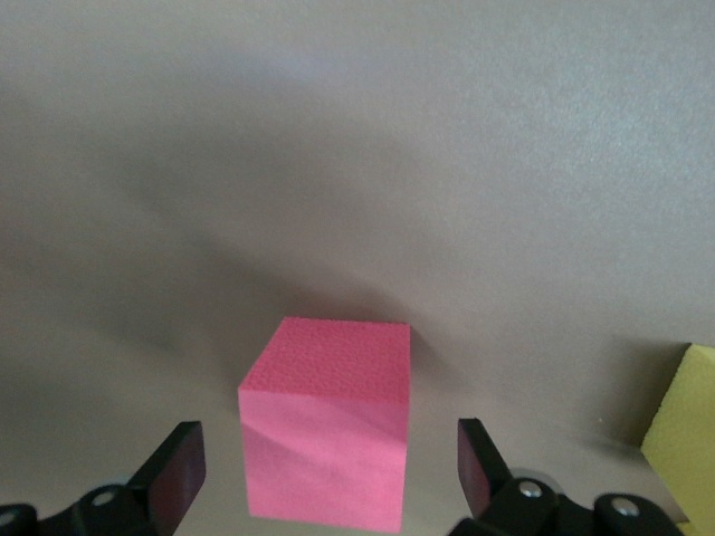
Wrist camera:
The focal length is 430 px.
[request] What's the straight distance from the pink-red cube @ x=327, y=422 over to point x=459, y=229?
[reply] Approx. 9.2 cm
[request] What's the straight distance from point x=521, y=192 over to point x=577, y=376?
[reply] Approx. 8.8 cm
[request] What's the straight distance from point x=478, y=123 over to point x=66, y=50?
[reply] Approx. 17.0 cm
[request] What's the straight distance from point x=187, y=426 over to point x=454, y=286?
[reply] Approx. 11.6 cm
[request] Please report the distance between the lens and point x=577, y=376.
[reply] Approx. 19.2 cm
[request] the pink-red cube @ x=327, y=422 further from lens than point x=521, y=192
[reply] Nope
